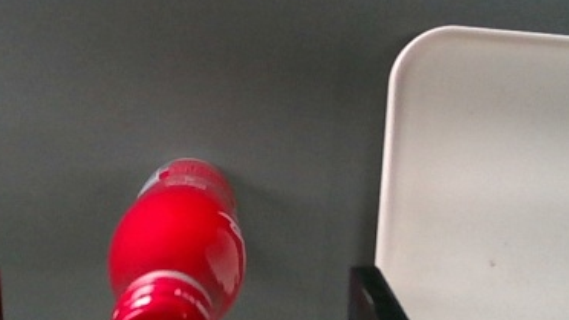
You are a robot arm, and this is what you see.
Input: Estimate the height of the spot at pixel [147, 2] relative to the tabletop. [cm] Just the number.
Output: 0.0
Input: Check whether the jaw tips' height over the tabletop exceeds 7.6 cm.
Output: Yes.
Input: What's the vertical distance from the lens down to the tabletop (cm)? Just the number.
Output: 33.2
